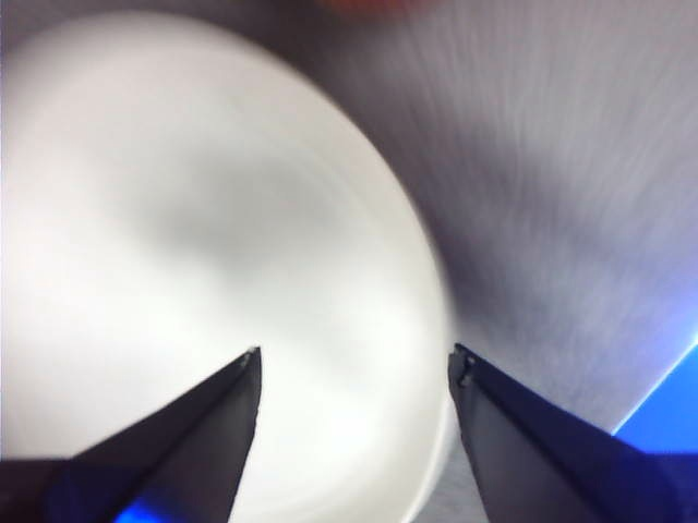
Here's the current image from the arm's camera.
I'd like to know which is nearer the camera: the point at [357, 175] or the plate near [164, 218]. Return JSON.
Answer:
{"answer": "point at [357, 175]"}
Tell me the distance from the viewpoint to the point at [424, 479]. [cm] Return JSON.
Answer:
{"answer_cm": 17.9}
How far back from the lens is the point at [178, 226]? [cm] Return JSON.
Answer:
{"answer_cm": 19.5}
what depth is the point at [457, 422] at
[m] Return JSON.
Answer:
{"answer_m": 0.095}
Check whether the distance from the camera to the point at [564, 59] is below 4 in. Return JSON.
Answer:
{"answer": false}
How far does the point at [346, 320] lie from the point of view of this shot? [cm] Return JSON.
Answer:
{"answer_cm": 18.6}
